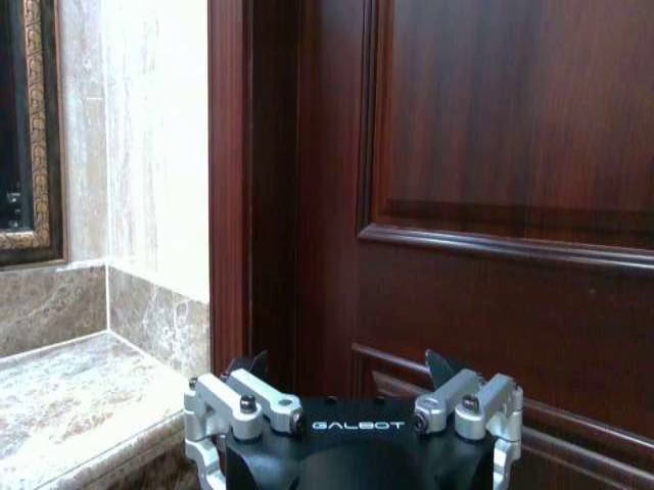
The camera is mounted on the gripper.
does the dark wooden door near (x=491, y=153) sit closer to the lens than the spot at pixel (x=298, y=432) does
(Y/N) N
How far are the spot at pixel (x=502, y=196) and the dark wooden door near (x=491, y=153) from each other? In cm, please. I get 4.0cm.
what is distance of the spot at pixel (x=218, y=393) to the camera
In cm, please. It's roughly 13.1cm from the lens.
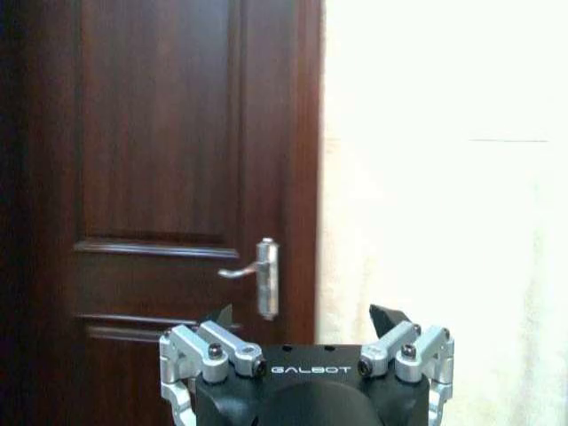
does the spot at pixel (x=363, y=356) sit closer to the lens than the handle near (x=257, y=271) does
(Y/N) Y
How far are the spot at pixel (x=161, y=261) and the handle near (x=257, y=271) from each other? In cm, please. I get 25.3cm.
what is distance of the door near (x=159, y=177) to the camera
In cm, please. It's roughly 72.8cm from the lens.
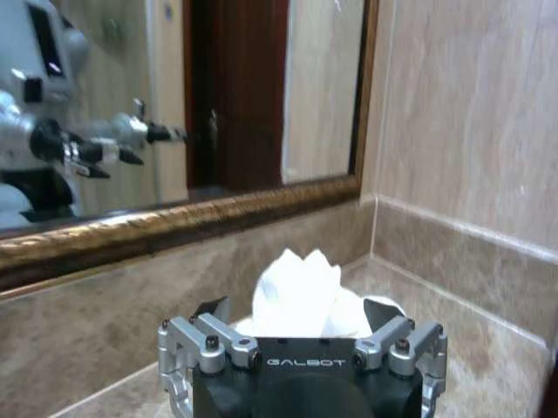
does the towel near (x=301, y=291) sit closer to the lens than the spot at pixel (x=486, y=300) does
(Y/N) Y
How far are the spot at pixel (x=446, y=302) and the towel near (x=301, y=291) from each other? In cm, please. I get 38.9cm.
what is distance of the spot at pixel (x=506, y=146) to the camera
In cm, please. It's roughly 51.6cm from the lens.
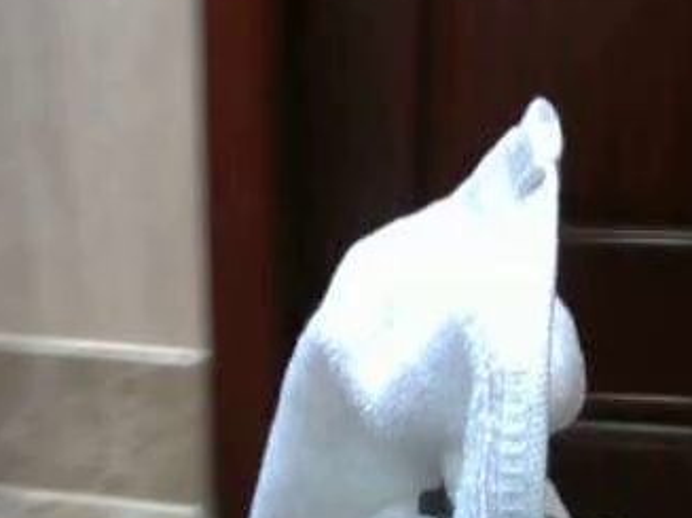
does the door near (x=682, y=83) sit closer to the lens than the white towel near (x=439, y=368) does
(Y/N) N
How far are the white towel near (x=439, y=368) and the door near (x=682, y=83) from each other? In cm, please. I get 62.5cm.
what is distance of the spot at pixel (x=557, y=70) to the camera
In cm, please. It's roughly 71.5cm from the lens.
